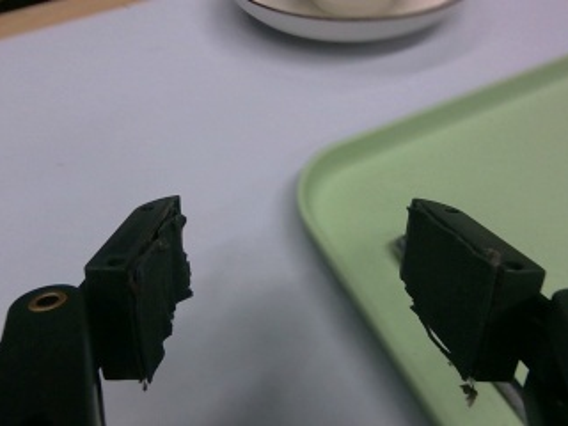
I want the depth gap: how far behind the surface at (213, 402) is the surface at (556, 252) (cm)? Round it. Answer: My estimate is 3 cm.
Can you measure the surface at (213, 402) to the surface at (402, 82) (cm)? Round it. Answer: Somewhere around 20 cm.
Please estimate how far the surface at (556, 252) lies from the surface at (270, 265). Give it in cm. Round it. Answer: My estimate is 12 cm.
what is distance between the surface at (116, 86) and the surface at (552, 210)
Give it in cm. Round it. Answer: Roughly 25 cm.
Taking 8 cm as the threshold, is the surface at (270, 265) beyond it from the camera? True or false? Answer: True
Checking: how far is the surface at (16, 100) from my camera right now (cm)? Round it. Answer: 23 cm.
